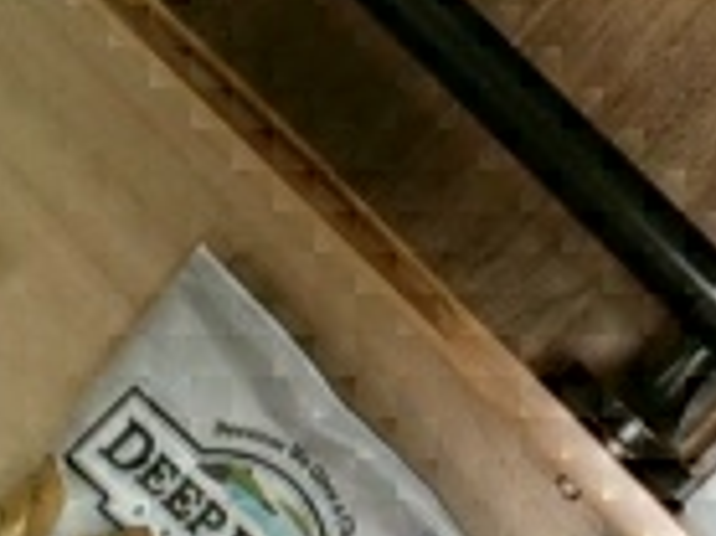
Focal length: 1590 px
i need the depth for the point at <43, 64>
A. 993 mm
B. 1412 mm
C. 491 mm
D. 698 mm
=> C
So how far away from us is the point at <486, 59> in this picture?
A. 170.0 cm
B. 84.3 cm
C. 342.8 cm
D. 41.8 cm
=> D
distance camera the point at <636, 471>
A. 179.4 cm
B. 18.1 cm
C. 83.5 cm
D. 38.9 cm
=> D
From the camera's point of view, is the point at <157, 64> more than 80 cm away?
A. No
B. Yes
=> A
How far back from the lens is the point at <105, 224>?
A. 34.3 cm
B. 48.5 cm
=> B
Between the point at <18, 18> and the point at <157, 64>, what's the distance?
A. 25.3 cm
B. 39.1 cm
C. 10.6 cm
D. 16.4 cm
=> C
